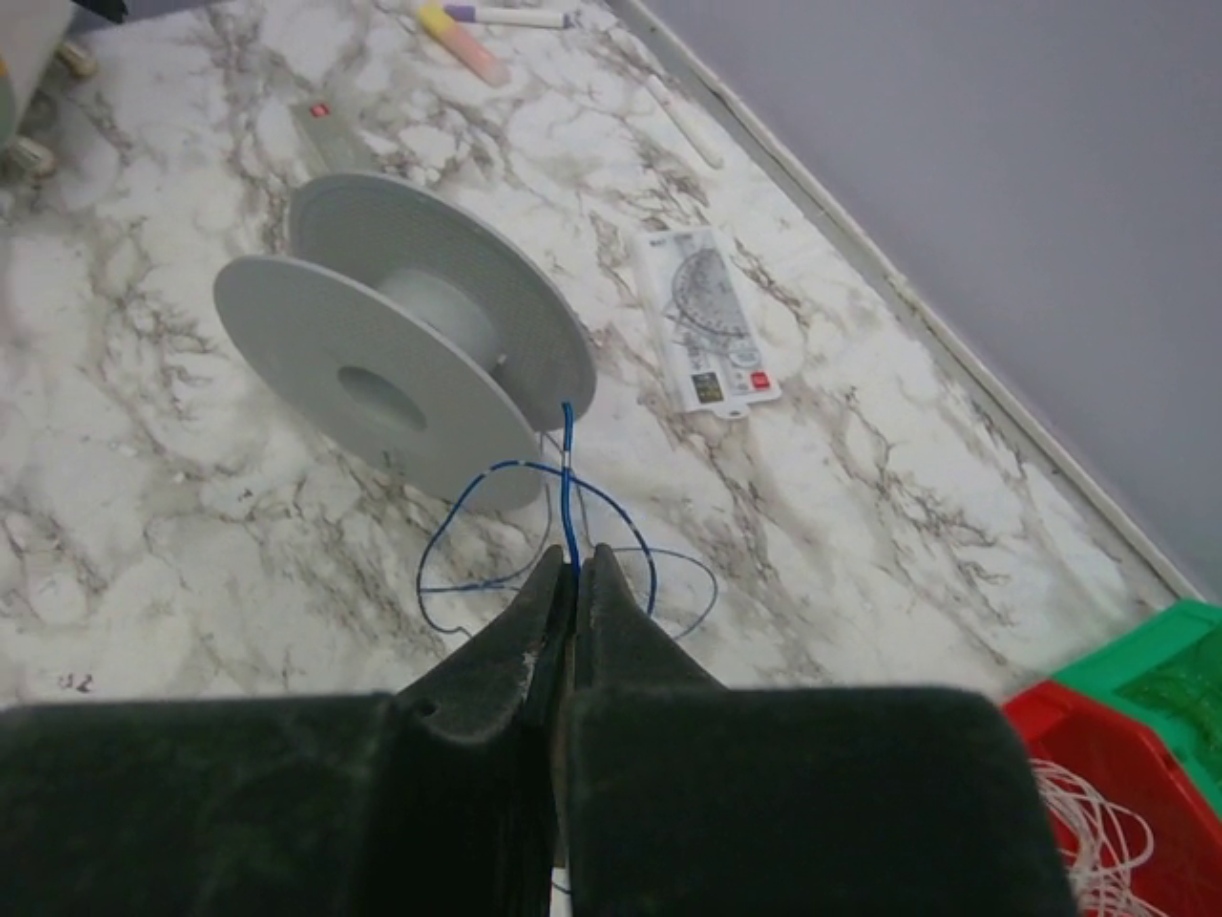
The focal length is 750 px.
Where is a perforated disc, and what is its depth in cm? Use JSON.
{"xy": [371, 373], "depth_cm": 39.3}
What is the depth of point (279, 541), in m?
0.471
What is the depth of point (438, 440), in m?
0.414
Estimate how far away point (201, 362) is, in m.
0.526
